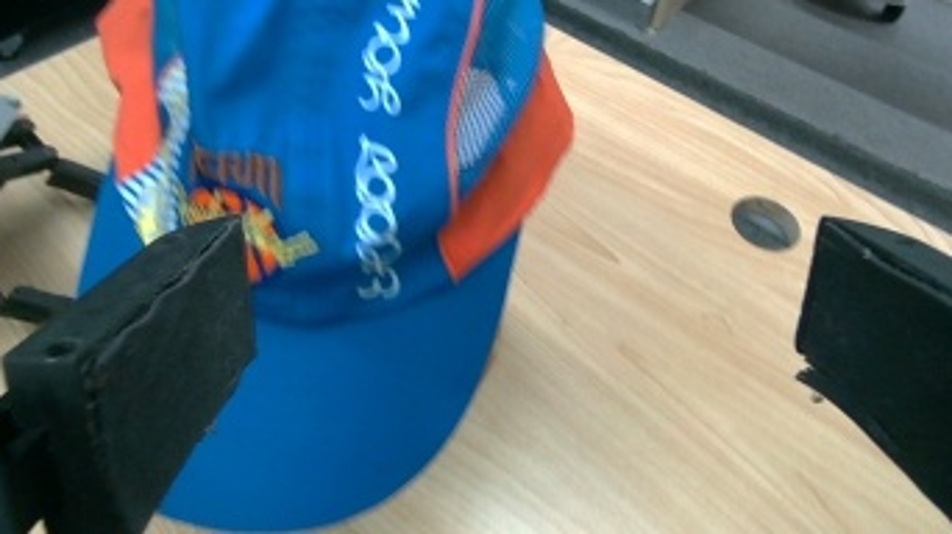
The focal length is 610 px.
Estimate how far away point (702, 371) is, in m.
0.366
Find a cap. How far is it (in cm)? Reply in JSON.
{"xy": [343, 146], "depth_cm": 17.5}
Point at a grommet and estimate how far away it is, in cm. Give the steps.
Position in the image: (766, 223)
Edges: (741, 199), (790, 248)
Span in the image = sqrt((790 - 741)^2 + (248 - 199)^2) = 69 px
Actual span ≈ 4.9 cm
Distance from the camera = focal length * actual span / span in the image = 610 * 4.9 / 69 = 43.3 cm
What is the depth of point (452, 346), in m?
0.206
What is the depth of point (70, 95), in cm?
49.7
